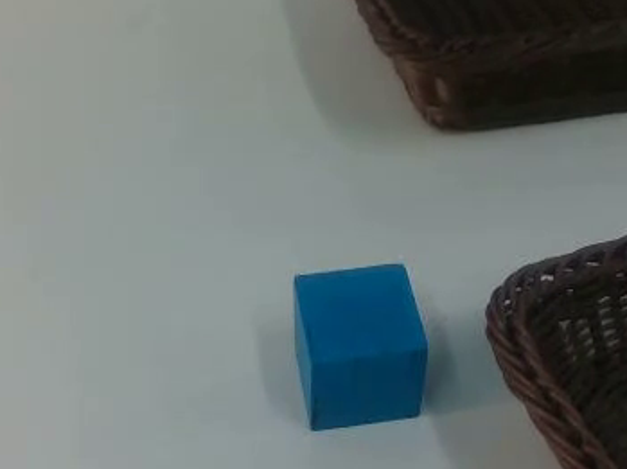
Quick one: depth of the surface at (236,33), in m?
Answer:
The camera is 0.684 metres from the surface at (236,33).
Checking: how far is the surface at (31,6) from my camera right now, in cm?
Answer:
70.5 centimetres or so.
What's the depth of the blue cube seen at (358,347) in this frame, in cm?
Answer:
That's 44.6 centimetres.
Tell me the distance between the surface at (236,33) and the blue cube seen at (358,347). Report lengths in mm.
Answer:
roughly 299 millimetres
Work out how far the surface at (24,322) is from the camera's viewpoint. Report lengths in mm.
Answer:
Somewhere near 520 millimetres.
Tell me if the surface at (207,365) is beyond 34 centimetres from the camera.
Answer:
yes
